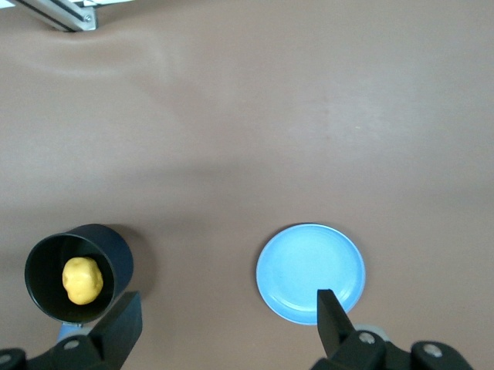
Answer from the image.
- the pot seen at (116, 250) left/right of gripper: left
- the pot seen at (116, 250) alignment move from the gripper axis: left 0.229 meters / down 0.102 meters
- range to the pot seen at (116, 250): 0.544 meters
